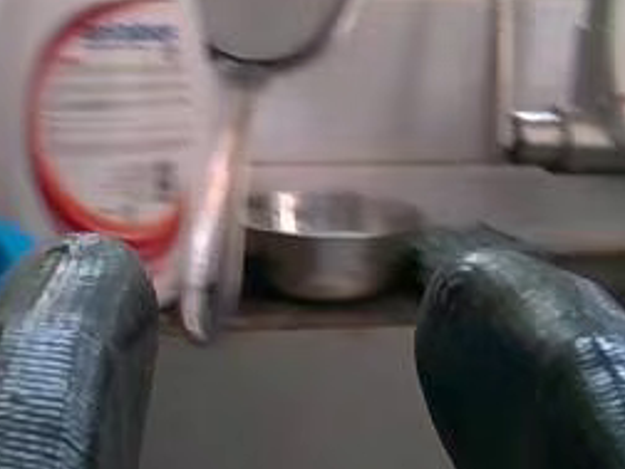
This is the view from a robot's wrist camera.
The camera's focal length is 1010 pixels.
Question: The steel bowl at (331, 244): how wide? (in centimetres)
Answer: Roughly 6.7cm

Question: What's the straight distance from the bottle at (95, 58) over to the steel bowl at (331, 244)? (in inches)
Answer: Roughly 4.6in

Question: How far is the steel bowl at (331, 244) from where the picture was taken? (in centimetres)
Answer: Roughly 40.5cm

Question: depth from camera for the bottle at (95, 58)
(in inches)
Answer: Roughly 14.7in

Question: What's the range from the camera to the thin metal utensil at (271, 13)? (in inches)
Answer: Roughly 16.5in

